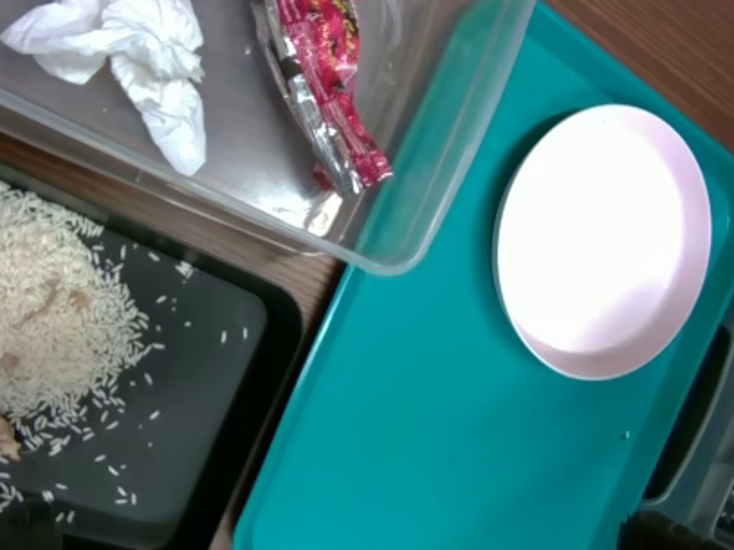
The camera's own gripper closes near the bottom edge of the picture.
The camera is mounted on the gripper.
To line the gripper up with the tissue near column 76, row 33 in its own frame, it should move 4.6 inches to the left and 3.0 inches up.
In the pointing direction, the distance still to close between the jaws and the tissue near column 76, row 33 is 8.4 inches.
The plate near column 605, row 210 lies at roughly 16.2 inches from the camera.
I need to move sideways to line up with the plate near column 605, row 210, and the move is 7.3 inches to the right.
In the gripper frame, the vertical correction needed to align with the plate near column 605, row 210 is 1.4 inches down.
